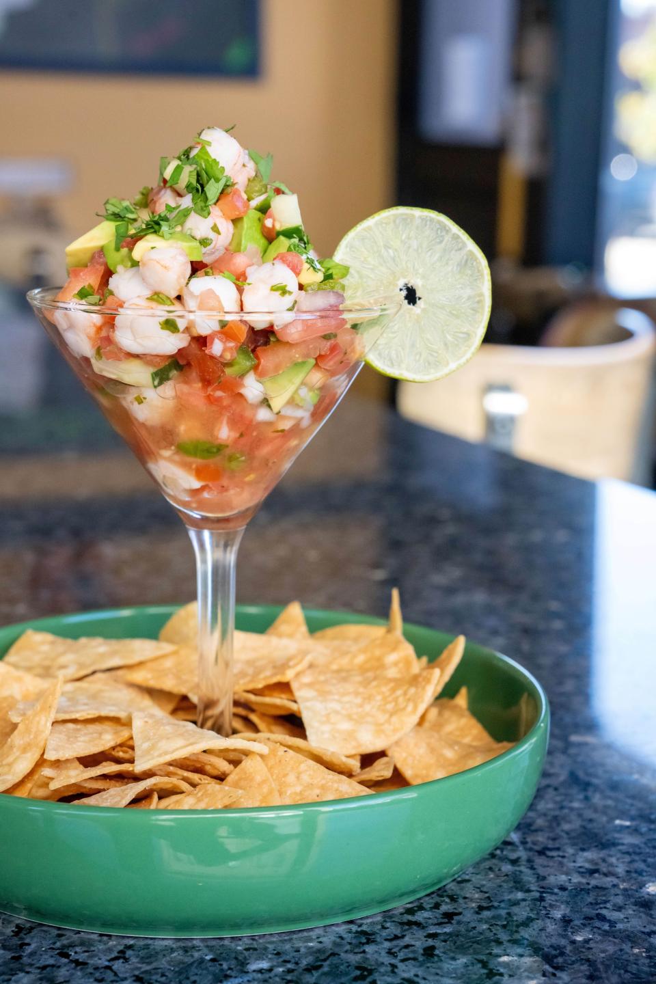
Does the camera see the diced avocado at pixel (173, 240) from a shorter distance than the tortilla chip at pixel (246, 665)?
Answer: Yes.
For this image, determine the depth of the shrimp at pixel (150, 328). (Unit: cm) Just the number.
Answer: 51.8
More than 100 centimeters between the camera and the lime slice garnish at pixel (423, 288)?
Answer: No.
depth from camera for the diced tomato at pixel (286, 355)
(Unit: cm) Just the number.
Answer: 53.9
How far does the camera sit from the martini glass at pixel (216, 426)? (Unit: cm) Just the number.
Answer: 55.7
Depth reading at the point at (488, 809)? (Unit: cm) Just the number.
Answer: 53.0
